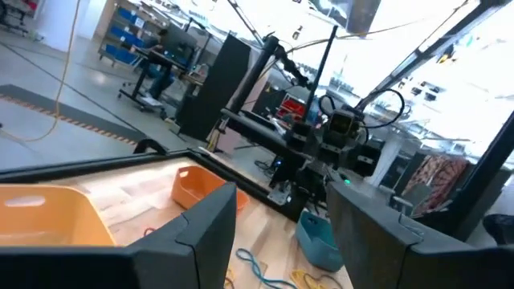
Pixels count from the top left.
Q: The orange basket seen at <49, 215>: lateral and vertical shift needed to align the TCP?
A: Approximately 259 millimetres to the left and 125 millimetres down.
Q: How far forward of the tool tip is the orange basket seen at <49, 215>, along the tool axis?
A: Estimated 161 millimetres.
